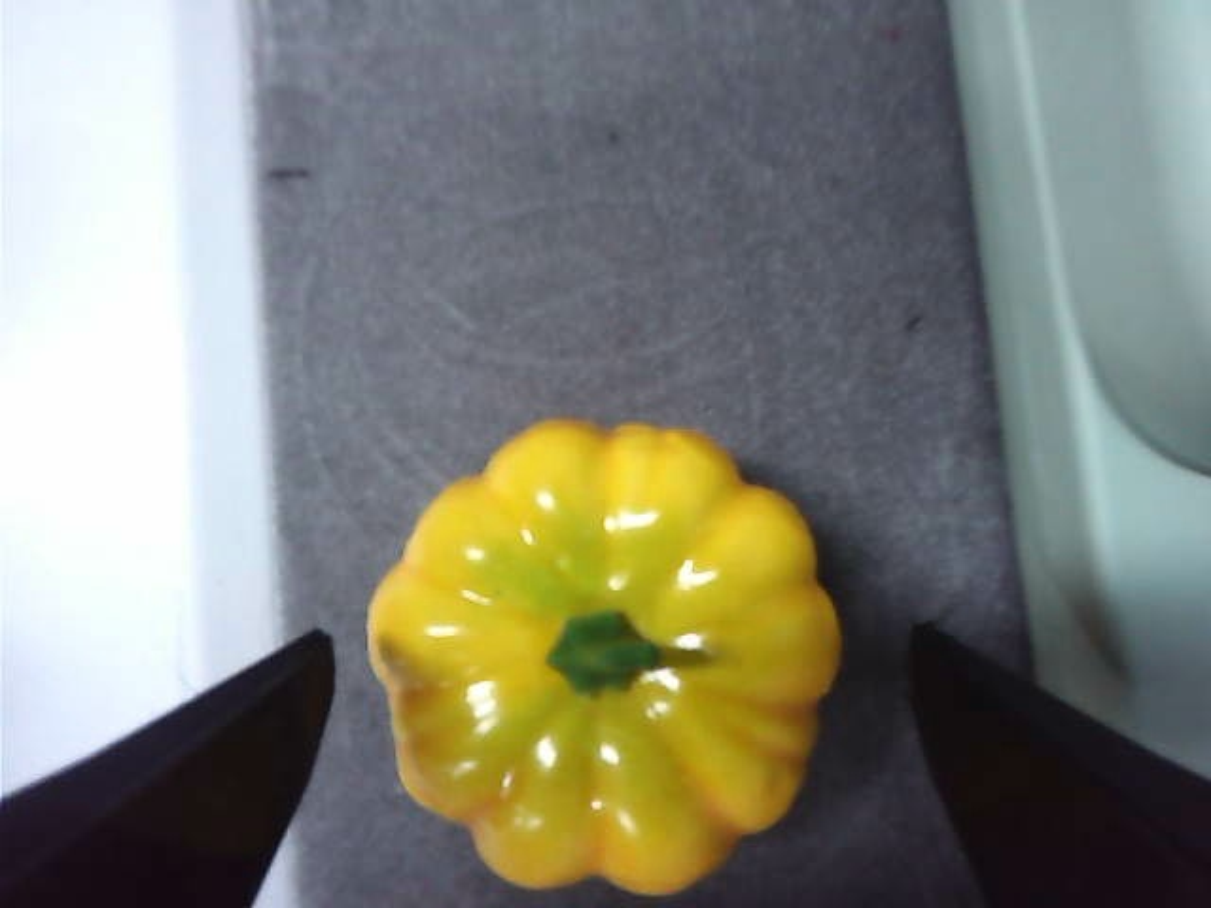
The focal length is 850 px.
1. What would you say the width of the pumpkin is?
76 millimetres
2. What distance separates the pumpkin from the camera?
128 millimetres
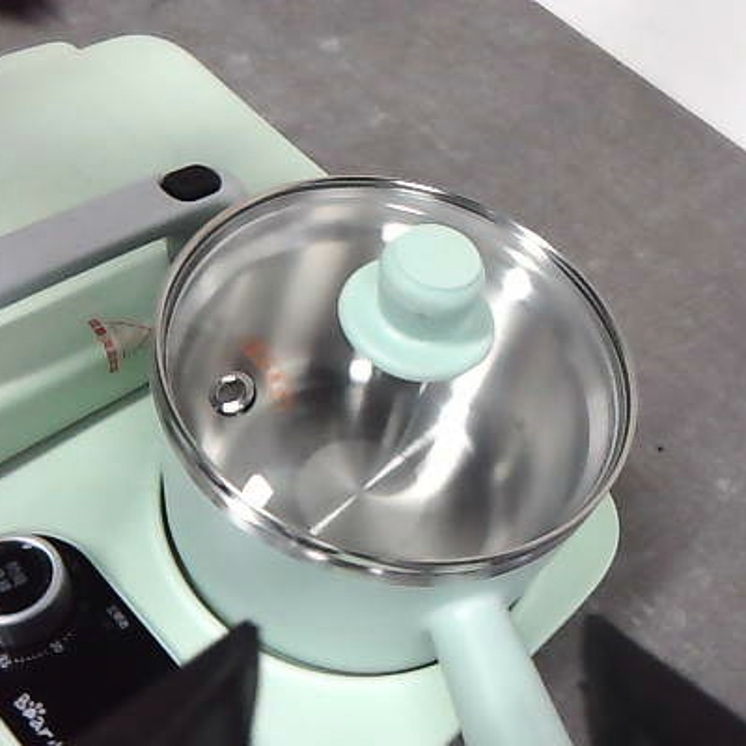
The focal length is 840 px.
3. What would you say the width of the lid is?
155 millimetres
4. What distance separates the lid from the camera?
249 millimetres
